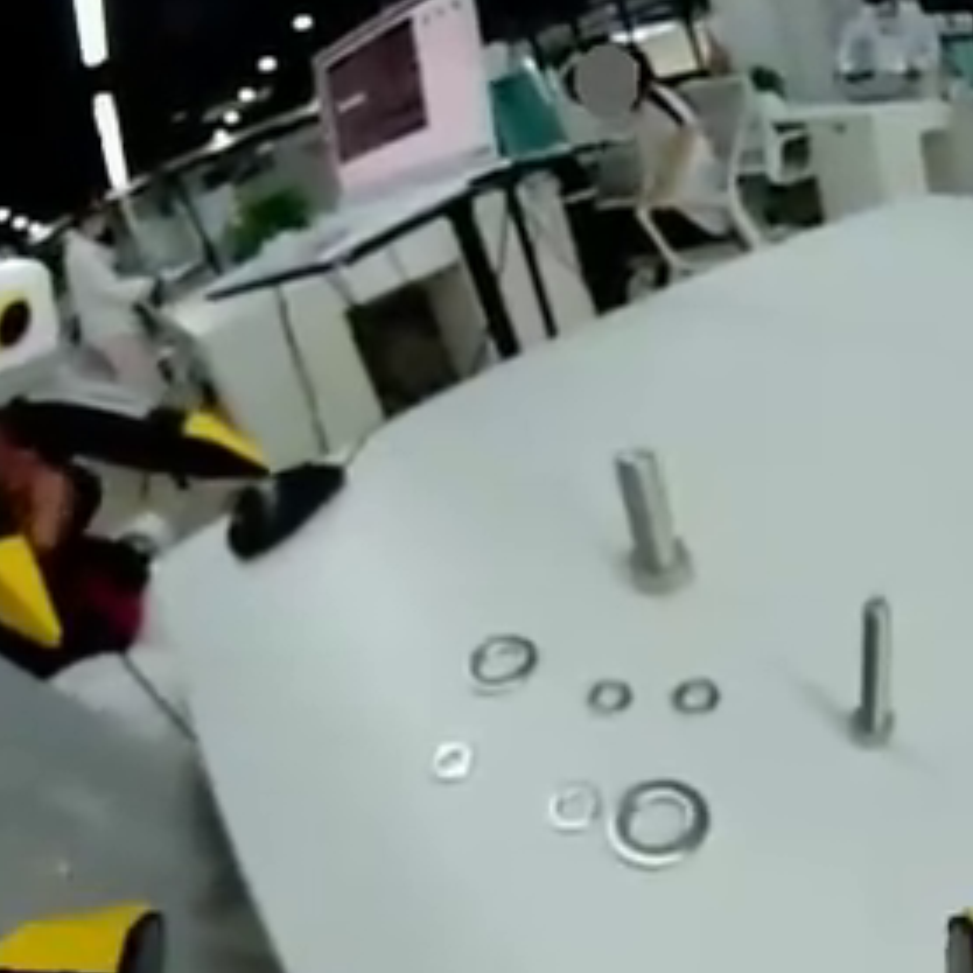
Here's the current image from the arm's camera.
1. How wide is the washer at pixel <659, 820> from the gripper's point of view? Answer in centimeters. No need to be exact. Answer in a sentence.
The washer at pixel <659, 820> is approximately 3 centimetres in width.
